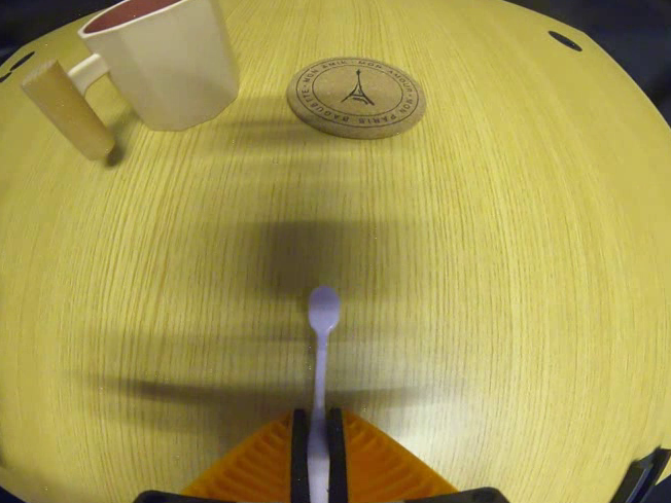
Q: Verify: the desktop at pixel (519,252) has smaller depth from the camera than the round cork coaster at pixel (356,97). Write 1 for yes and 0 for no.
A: 1
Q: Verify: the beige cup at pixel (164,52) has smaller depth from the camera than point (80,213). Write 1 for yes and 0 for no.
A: 1
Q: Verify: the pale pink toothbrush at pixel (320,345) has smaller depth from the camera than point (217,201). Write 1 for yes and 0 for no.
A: 1
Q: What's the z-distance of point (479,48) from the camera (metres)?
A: 0.236 m.
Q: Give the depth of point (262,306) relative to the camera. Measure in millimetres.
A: 152 mm.
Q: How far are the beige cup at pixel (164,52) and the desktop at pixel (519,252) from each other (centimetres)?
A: 22.2 cm.
